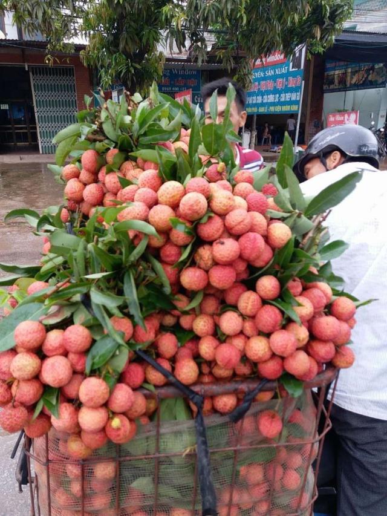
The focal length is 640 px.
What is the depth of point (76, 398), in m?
1.462
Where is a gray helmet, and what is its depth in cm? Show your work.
Pixel: (342, 143)
Endpoints: (295, 163), (377, 140)
Size in pixels = √((377 - 295)² + (163 - 140)²) = 85 px
Physical size ≈ 26.0 cm
Depth = focal length · physical size / size in pixels = 640 · 26.0 / 85 = 195.8 cm
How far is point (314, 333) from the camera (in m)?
1.524
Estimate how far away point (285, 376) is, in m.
1.514
